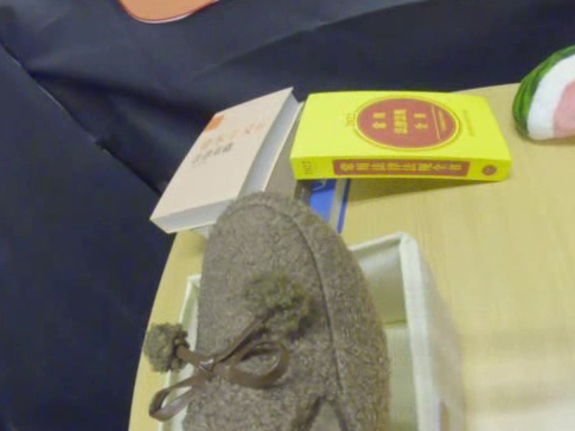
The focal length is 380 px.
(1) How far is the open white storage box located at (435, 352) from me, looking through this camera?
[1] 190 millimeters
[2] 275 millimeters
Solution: [1] 190 millimeters
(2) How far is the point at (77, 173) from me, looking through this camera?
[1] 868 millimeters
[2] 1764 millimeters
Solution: [1] 868 millimeters
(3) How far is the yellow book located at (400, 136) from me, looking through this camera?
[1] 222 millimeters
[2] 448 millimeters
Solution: [2] 448 millimeters
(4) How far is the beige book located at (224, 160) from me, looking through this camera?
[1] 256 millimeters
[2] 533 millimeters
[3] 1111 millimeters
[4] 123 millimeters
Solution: [2] 533 millimeters
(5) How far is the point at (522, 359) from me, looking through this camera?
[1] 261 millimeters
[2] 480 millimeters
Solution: [1] 261 millimeters
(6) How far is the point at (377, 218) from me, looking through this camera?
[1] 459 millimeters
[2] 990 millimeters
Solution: [1] 459 millimeters
